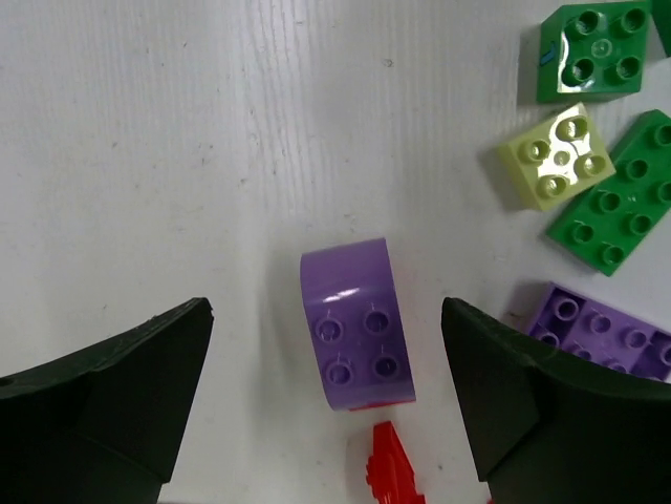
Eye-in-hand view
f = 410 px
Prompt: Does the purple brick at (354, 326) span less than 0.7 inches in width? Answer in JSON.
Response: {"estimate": false}

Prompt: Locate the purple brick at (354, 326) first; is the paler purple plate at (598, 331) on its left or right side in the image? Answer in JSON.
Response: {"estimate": "right"}

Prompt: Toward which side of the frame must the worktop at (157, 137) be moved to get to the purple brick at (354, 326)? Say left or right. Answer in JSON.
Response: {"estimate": "right"}

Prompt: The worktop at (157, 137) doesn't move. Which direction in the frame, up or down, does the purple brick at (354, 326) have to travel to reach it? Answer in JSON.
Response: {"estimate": "up"}

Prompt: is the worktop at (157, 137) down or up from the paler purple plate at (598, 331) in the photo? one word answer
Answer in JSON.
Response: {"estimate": "up"}

